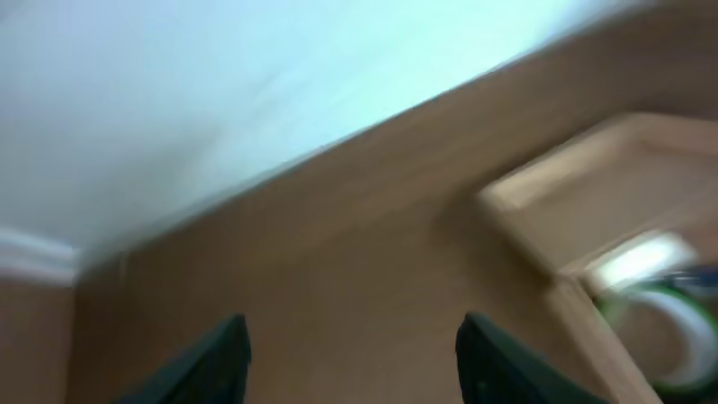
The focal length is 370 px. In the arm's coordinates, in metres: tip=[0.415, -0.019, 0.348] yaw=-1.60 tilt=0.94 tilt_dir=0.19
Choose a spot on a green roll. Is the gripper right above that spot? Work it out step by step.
Green roll: at (673, 327)
Spot straight below the gripper: (451, 369)
Offset right in the image ≈ 0.204 m
Offset up in the image ≈ 0.032 m
Image right, in the arm's axes = (cos(yaw), sin(yaw)) = (cos(-1.60), sin(-1.60)) = (-0.029, -1.000)
Image up, in the arm's axes = (-sin(yaw), cos(yaw)) = (1.000, -0.029)
Move = offset right × image right + offset up × image up = 0.204 × (-0.029, -1.000) + 0.032 × (1.000, -0.029) = (0.026, -0.205) m
Goal = tip + move = (0.415, -0.019) + (0.026, -0.205) = (0.441, -0.224) m
Distance to move = √(0.026² + (-0.205)²) = 0.207 m
Lined up (within 0.02 m)? 0.207 ≥ 0.02, so no
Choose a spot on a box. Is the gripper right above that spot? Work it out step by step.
Box: at (527, 191)
Spot straight below the gripper: (451, 369)
Offset right in the image ≈ 0.116 m
Offset up in the image ≈ 0.204 m
Image right, in the arm's axes = (cos(yaw), sin(yaw)) = (cos(-1.60), sin(-1.60)) = (-0.029, -1.000)
Image up, in the arm's axes = (-sin(yaw), cos(yaw)) = (1.000, -0.029)
Move = offset right × image right + offset up × image up = 0.116 × (-0.029, -1.000) + 0.204 × (1.000, -0.029) = (0.201, -0.122) m
Goal = tip + move = (0.415, -0.019) + (0.201, -0.122) = (0.616, -0.141) m
Distance to move = √(0.201² + (-0.122)²) = 0.235 m
Lined up (within 0.02 m)? 0.235 ≥ 0.02, so no
